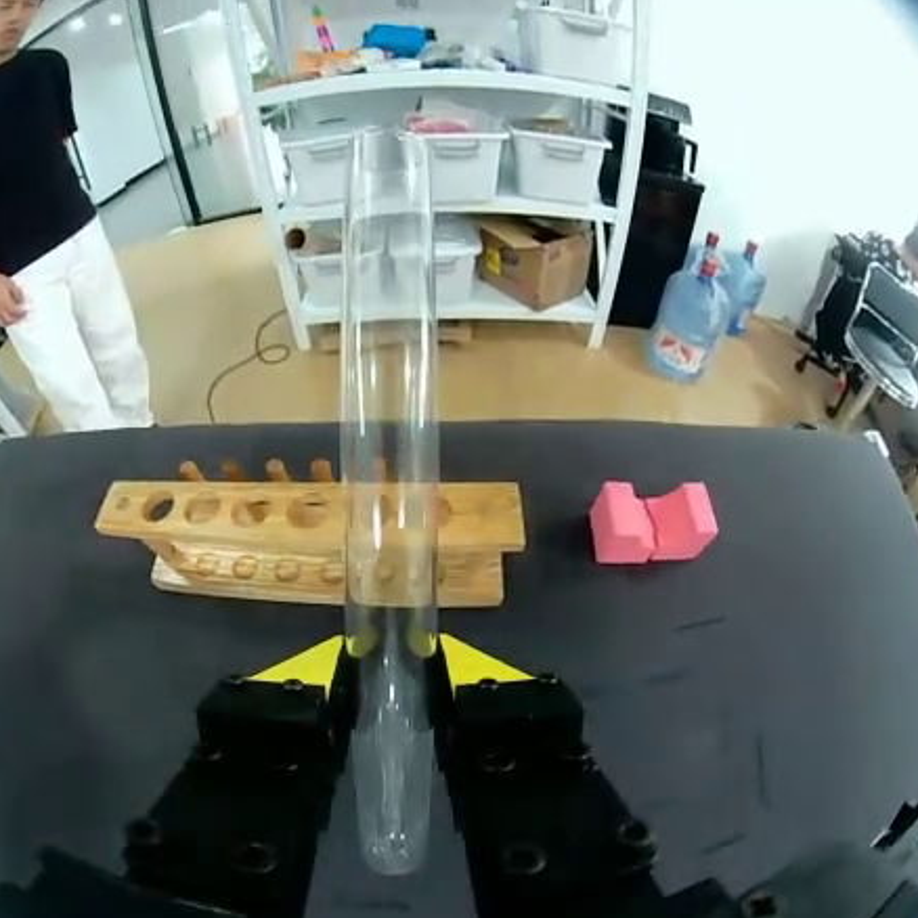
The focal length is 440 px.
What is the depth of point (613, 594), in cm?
26.4
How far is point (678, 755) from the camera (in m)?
0.20
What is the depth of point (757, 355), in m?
1.55
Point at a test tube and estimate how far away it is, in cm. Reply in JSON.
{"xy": [392, 447], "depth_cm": 9.2}
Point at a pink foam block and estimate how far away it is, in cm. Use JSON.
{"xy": [680, 514], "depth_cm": 25.8}
